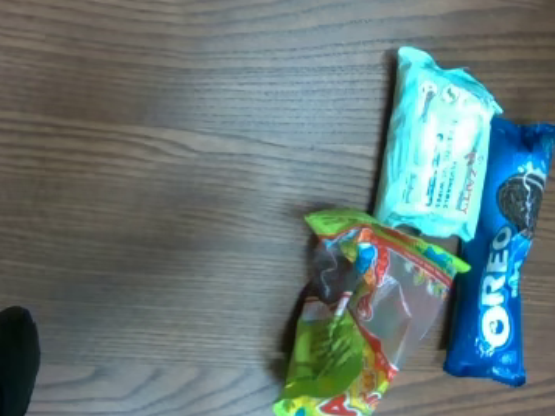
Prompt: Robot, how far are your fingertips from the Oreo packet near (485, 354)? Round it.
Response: 31 centimeters

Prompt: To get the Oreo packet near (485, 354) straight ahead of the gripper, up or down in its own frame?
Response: down

